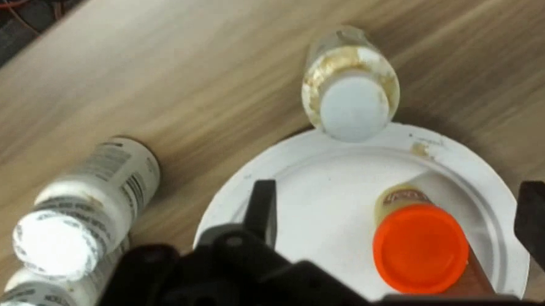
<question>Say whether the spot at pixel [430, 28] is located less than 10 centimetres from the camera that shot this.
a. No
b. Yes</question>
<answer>a.</answer>
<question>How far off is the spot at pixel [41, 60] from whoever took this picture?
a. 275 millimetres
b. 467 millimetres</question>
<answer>a.</answer>
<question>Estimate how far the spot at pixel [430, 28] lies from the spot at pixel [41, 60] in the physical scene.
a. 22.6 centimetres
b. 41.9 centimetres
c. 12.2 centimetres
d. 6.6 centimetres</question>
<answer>a.</answer>
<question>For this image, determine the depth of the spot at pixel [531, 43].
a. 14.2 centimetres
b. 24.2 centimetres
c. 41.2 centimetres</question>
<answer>b.</answer>
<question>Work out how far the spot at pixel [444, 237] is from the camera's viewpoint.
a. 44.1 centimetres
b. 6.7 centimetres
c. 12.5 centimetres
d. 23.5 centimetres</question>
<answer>d.</answer>
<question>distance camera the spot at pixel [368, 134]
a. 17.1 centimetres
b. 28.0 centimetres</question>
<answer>a.</answer>
